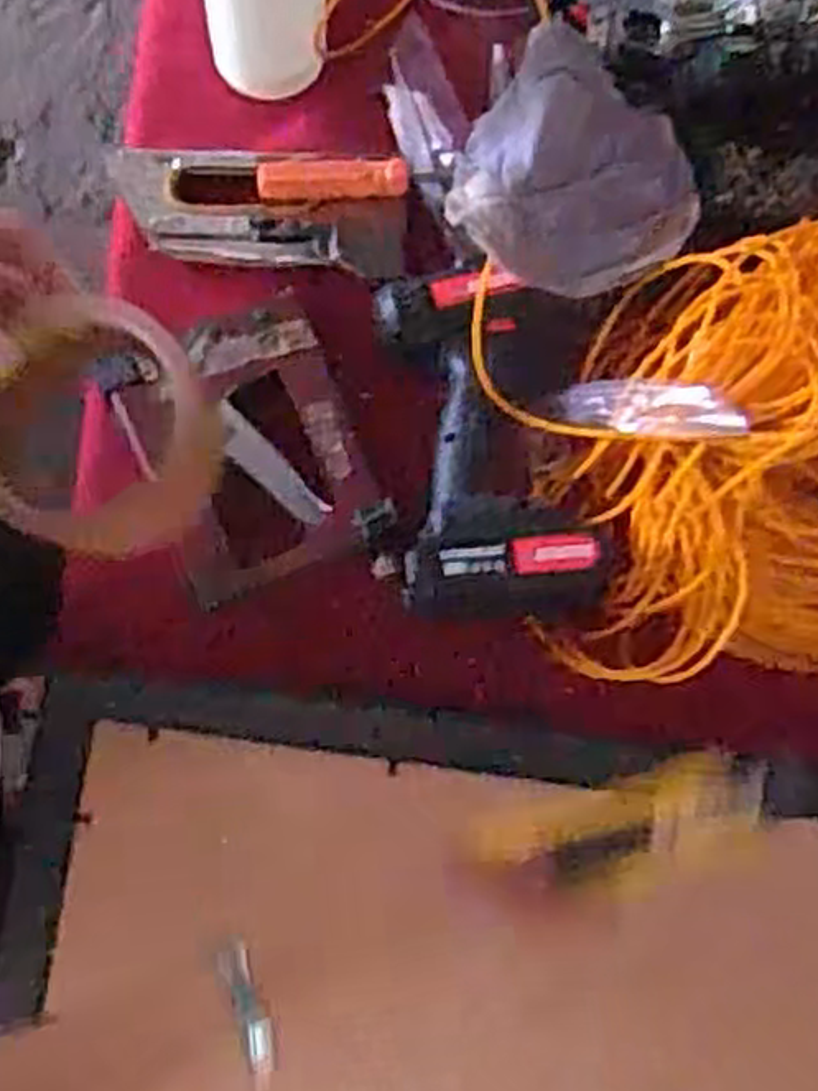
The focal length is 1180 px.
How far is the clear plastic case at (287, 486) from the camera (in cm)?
66.4
